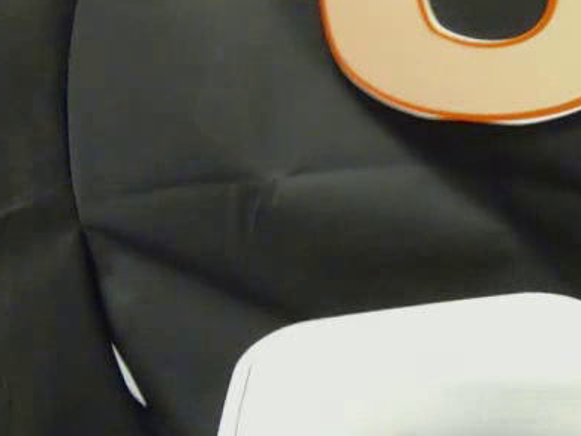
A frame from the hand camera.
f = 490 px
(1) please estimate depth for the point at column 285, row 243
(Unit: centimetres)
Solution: 51.9 cm
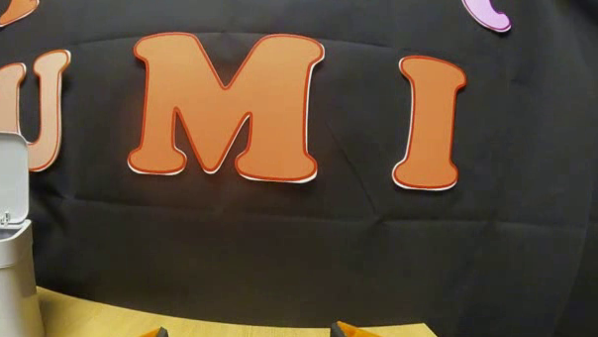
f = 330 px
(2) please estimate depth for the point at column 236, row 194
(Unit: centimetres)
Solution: 61.5 cm
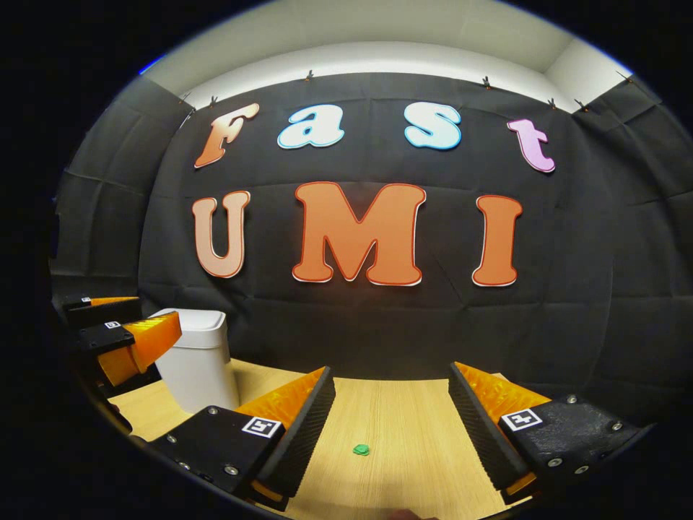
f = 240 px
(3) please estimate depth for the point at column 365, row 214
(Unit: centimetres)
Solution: 64.6 cm
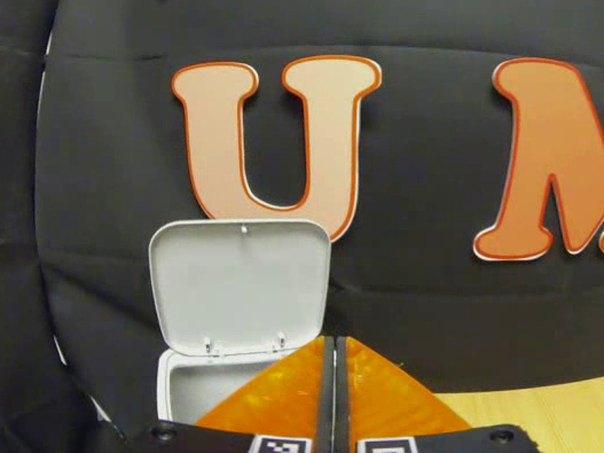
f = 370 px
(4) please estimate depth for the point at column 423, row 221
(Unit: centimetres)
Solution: 45.8 cm
